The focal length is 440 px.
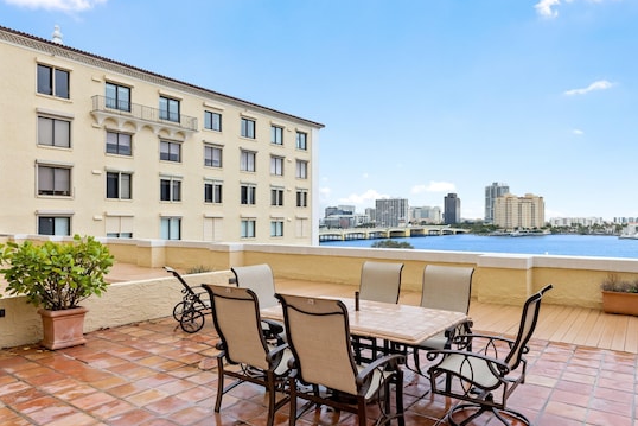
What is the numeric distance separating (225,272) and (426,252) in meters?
3.92

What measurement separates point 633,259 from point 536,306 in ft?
17.8

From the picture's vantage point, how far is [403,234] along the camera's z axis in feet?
106

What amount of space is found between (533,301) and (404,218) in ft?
111

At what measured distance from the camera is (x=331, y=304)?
270 cm

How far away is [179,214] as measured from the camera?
25.0 meters

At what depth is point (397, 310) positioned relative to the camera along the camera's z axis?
419 cm

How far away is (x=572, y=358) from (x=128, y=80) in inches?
916

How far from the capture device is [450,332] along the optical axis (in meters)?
3.86

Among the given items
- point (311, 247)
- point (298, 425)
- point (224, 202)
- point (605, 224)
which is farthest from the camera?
point (224, 202)

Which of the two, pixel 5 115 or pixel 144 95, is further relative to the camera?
pixel 144 95

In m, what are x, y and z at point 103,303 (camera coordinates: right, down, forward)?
(-2.93, 1.23, 6.09)

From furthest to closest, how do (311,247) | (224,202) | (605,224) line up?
1. (224,202)
2. (605,224)
3. (311,247)

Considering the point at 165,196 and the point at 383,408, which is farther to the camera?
the point at 165,196

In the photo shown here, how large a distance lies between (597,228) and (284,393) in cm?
1973

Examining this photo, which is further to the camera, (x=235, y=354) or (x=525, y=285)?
(x=525, y=285)

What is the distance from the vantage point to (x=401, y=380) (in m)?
3.04

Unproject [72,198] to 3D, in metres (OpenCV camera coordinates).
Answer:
(-11.05, -0.62, 20.31)

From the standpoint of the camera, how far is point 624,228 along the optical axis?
15.9 m

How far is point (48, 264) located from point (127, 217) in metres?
18.6

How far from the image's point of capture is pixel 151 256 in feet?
42.7

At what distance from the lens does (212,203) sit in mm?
27006

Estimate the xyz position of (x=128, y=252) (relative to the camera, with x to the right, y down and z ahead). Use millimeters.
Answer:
(-5965, 1240, 14055)
